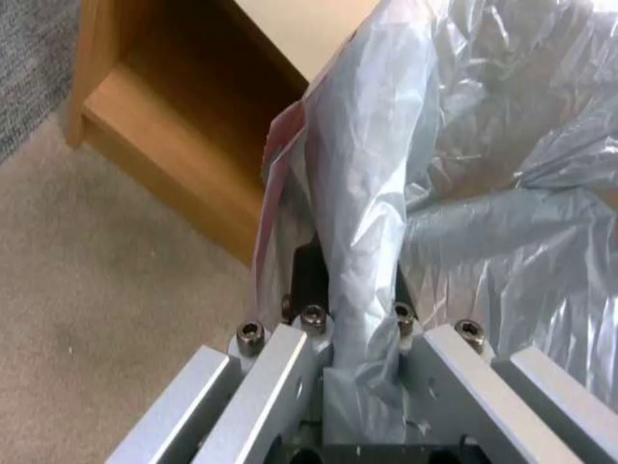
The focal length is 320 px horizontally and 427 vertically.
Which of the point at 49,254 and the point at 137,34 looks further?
the point at 137,34

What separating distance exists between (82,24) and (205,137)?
0.562 feet

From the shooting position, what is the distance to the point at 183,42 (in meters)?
0.473

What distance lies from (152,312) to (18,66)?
0.931 ft

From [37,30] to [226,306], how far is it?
37.3 cm

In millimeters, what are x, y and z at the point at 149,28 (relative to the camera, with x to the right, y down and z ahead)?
(-226, -217, 440)

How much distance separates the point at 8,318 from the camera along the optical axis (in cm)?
31.1

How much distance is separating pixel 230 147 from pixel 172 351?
0.745 feet

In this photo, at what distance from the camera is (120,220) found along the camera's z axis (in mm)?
404

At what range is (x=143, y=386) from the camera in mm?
363

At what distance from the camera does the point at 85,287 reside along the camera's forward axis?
358mm

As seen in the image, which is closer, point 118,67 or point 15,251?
point 15,251

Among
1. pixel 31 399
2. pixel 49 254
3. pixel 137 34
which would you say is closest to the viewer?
pixel 31 399

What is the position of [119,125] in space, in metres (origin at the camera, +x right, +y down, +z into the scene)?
(-0.226, -0.095, 0.371)

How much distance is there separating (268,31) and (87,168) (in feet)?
0.987

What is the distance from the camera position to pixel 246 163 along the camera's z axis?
478 mm

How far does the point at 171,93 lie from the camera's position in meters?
0.430

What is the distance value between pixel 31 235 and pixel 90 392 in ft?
0.479

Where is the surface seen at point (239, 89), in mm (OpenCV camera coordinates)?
(-116, -177, 517)

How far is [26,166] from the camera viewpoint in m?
0.359

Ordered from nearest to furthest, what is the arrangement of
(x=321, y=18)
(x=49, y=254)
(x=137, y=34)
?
1. (x=321, y=18)
2. (x=49, y=254)
3. (x=137, y=34)

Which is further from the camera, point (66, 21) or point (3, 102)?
point (66, 21)

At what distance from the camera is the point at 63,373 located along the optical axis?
0.322 metres
